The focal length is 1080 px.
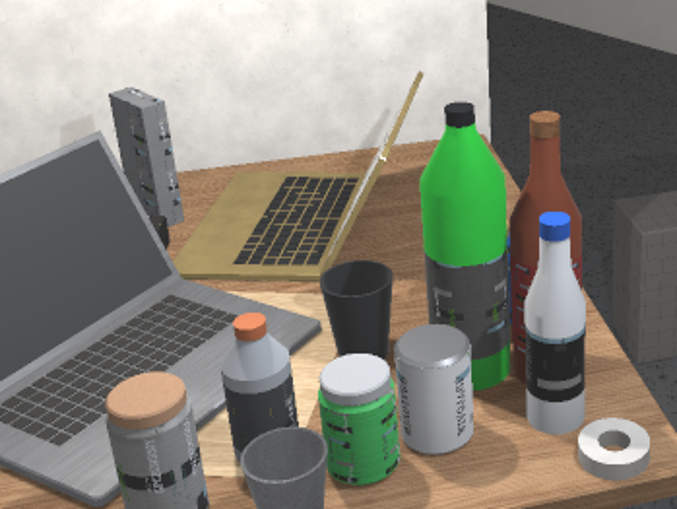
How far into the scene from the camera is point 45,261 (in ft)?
4.31

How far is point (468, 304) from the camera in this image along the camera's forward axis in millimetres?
1118

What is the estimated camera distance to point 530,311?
104.0 cm

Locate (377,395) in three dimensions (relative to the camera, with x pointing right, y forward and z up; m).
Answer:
(0.037, 1.018, -0.129)

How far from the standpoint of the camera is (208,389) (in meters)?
1.21

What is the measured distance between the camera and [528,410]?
110.6cm

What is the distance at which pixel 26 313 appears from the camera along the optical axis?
1.29 metres

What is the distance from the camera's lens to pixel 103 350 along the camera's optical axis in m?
1.30

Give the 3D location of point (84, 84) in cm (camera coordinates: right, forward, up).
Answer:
(-37.0, 167.1, 25.4)

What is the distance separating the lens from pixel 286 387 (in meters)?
1.08

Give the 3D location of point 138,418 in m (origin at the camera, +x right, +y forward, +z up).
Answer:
(-0.164, 0.967, -0.136)

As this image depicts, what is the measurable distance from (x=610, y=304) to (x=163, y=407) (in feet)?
6.21

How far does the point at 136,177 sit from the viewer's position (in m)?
1.58
